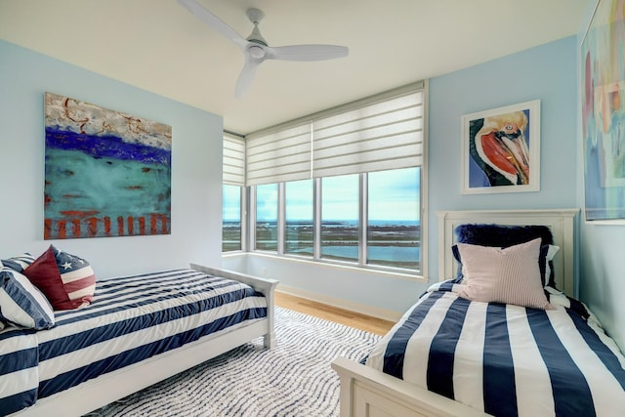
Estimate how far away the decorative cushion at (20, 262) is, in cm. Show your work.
Edges: (2, 267), (35, 258)
True size ≈ 22.3 cm
Size in the image = √((35 - 2)² + (267 - 258)²) = 34 px
Focal length ≈ 270 px
Distance = focal length · true size / size in the image = 270 · 22.3 / 34 = 177.1 cm
